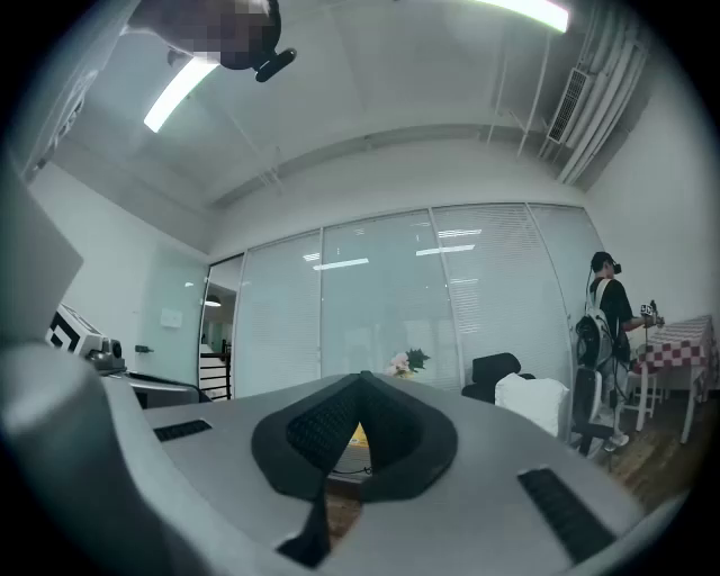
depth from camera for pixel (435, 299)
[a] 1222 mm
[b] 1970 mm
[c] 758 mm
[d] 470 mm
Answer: [a]
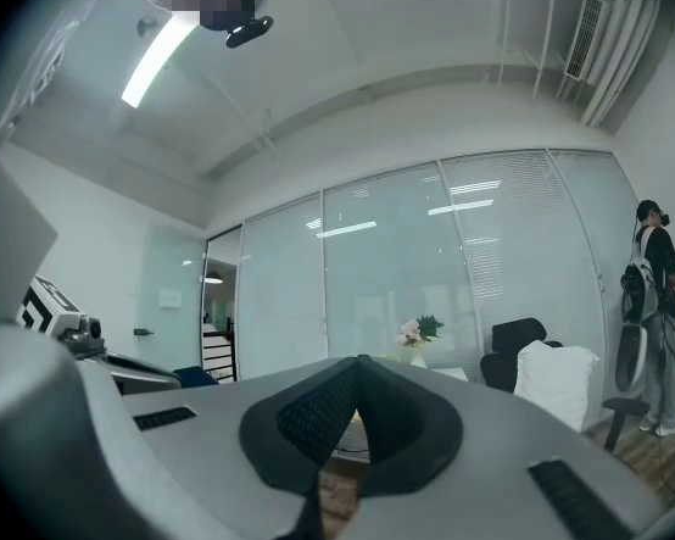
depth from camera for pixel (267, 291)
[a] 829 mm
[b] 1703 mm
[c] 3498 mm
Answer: [b]
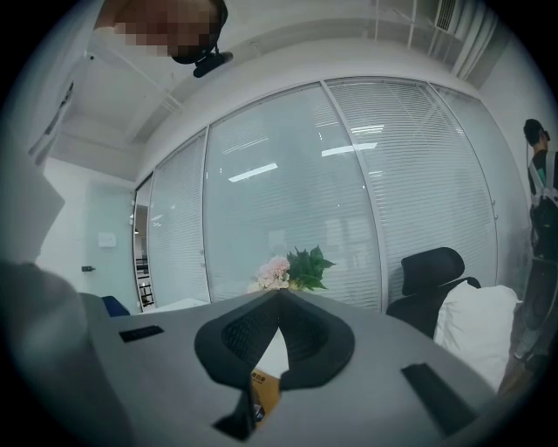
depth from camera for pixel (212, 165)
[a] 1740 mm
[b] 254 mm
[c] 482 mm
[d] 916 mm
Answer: [d]
